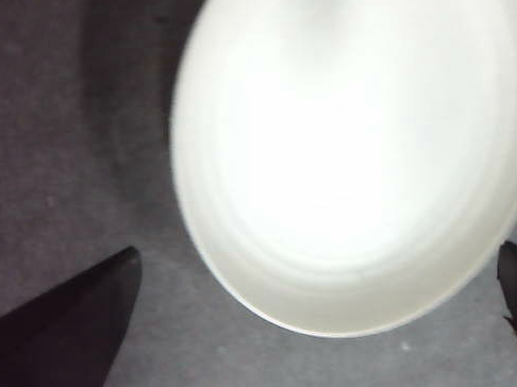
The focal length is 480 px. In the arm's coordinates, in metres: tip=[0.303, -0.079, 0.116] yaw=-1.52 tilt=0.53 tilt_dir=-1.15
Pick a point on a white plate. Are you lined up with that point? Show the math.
White plate: pixel (363, 108)
Where the gripper would land: (222, 181)
Error right in the image ~ 0.076 m
Error up in the image ~ 0.025 m
Image right, in the arm's axes = (cos(yaw), sin(yaw)) = (cos(-1.52), sin(-1.52)) = (0.051, -0.999)
Image up, in the arm's axes = (-sin(yaw), cos(yaw)) = (0.999, 0.051)
Move = error right * image right + error up * image up = 0.076 * (0.051, -0.999) + 0.025 * (0.999, 0.051) = (0.029, -0.075) m
New position = tip + move = (0.303, -0.079) + (0.029, -0.075) = (0.332, -0.154) m
Length of the move = sqrt(0.029**2 + (-0.075)**2) = 0.080 m
Lined up (within 0.02 m)? 0.080 >= 0.02, so no
